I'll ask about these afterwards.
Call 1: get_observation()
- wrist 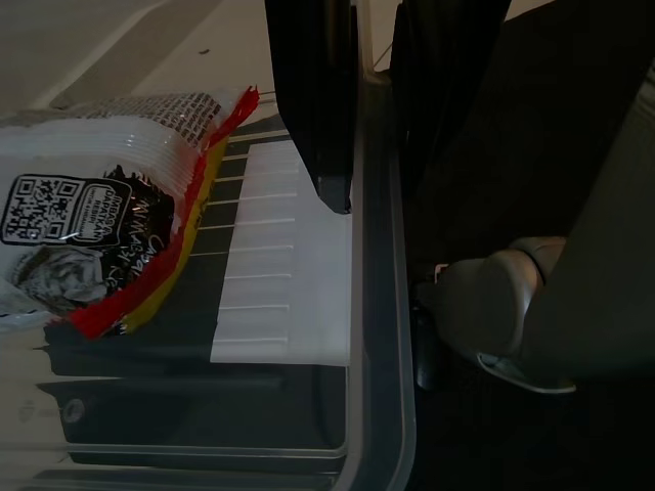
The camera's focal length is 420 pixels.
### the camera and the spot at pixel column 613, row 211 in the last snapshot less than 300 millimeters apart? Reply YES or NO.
YES

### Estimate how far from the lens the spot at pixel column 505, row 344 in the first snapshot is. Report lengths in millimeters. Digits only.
282

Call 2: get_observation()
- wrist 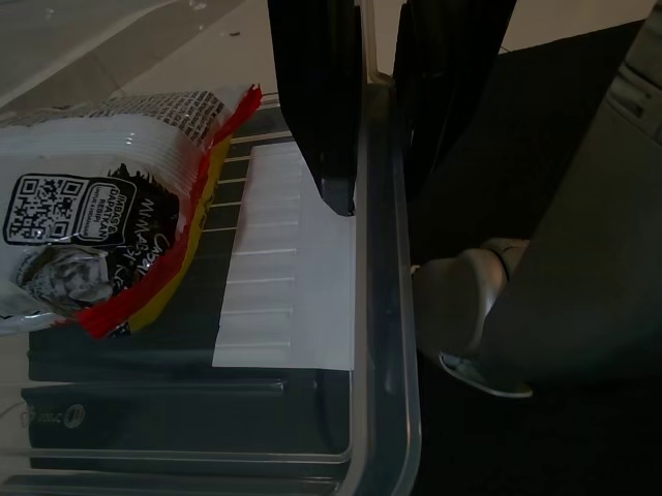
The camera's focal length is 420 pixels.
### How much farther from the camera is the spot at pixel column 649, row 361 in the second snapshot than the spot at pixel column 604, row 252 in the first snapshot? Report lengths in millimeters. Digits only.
75

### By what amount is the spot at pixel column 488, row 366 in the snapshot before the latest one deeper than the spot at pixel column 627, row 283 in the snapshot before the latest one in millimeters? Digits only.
165

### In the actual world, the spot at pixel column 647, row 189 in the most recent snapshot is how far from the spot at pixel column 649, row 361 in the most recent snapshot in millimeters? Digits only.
114

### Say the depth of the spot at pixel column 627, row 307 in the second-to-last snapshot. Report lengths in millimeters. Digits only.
159

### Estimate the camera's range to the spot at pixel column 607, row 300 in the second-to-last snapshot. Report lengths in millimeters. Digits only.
167

